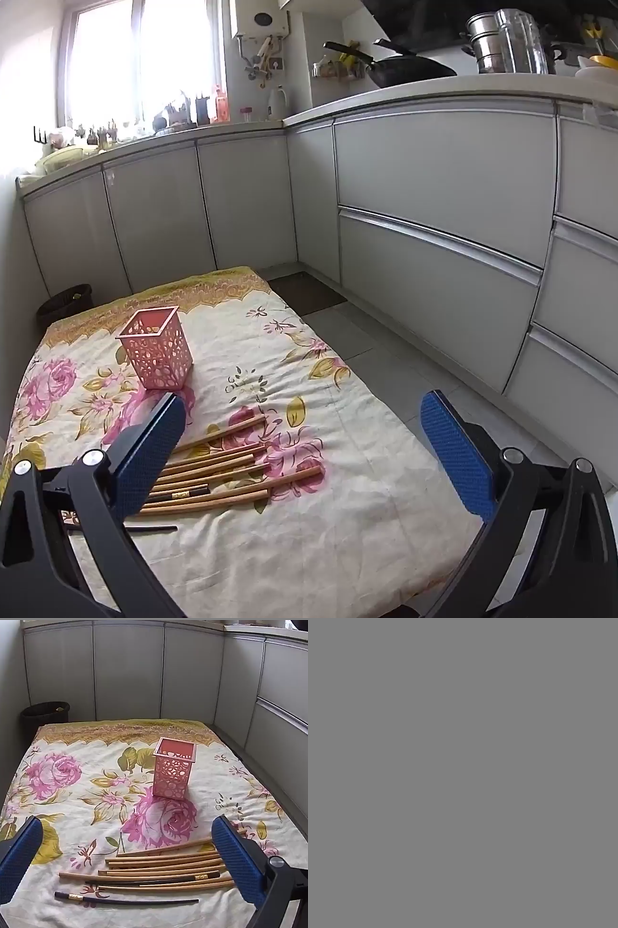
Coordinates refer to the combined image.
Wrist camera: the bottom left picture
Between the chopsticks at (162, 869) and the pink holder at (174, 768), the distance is 18.4cm.
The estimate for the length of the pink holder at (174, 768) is 12.4cm.
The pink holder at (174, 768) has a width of 6.8cm.
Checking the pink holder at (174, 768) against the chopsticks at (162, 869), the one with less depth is the chopsticks.
